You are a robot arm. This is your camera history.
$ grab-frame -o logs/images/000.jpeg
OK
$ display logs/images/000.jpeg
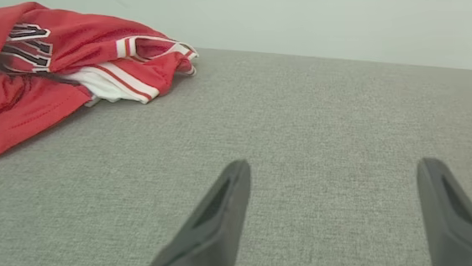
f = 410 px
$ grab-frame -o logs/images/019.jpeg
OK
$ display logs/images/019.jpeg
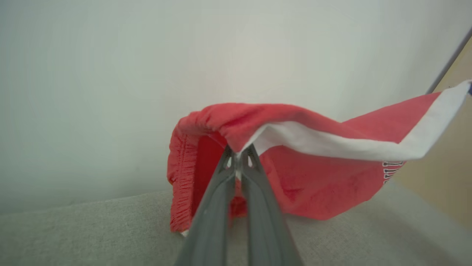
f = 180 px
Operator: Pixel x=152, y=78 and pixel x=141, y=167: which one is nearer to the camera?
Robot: pixel x=152, y=78
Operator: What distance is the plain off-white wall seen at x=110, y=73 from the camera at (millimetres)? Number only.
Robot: 225
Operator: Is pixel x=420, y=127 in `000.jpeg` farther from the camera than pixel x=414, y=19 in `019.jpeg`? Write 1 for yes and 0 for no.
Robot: 0
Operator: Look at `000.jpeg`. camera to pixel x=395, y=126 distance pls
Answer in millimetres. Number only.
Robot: 325
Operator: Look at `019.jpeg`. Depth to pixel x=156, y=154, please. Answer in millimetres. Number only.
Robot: 316
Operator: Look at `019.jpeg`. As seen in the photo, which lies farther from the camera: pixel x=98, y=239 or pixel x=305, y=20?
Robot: pixel x=305, y=20
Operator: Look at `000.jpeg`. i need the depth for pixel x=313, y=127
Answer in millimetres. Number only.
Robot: 331
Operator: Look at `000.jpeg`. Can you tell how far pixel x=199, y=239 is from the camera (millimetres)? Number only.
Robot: 84
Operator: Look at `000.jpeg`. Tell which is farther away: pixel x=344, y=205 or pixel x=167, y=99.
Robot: pixel x=167, y=99
